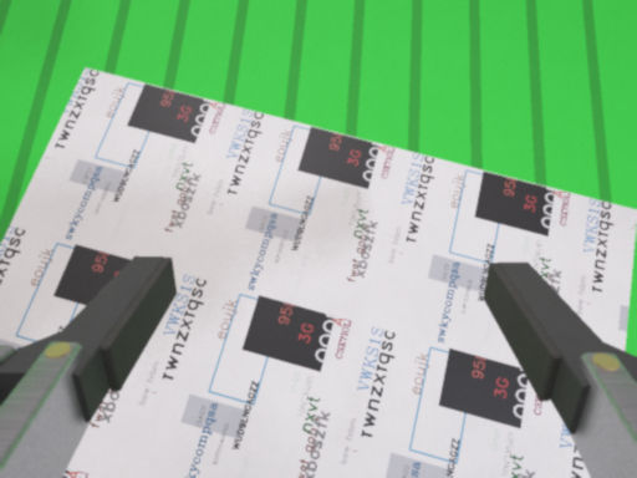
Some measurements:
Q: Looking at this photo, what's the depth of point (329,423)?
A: roughly 0.204 m
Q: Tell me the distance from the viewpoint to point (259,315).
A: roughly 0.216 m
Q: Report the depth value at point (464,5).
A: roughly 0.266 m
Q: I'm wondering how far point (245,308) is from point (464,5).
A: roughly 0.209 m
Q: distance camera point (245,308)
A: roughly 0.217 m
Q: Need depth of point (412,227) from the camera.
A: roughly 0.229 m
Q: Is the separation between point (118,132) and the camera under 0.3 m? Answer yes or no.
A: yes
